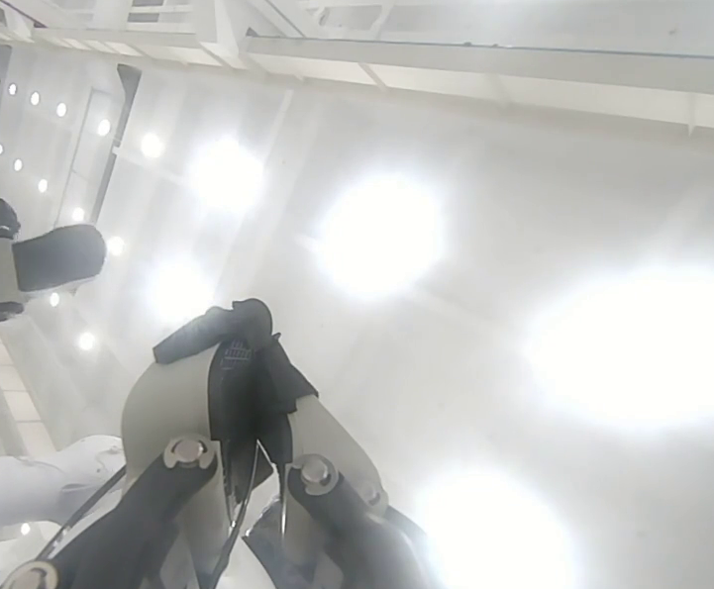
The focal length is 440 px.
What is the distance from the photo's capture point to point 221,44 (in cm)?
561.0

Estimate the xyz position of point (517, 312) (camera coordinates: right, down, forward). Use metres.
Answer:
(1.359, 0.223, 4.390)

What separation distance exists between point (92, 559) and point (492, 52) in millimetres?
5040

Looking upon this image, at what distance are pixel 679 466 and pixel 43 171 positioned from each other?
8459mm

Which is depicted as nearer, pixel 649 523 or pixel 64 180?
pixel 649 523

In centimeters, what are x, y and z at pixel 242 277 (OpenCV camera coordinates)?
(-141.7, -17.4, 520.0)

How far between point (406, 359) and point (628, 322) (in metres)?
1.776

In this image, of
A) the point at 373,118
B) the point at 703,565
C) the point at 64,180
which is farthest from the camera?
the point at 64,180

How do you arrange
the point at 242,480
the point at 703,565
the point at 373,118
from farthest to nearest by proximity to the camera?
1. the point at 373,118
2. the point at 703,565
3. the point at 242,480

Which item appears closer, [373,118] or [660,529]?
[660,529]

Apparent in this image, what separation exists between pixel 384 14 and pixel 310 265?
8.649ft

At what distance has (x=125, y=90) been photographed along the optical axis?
6149 mm

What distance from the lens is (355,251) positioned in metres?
4.864

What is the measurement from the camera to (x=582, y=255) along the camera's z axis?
4.321 m

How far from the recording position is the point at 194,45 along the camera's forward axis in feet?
18.805

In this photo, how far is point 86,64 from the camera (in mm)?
6318

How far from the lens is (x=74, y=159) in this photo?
6.248m

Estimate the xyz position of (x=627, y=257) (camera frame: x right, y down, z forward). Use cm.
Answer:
(209.5, -22.1, 424.0)

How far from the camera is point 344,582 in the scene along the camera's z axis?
0.073 m

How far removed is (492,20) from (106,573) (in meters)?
5.372

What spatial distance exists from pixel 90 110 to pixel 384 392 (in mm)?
5847

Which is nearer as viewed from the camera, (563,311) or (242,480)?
(242,480)

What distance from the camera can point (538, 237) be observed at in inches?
174.40
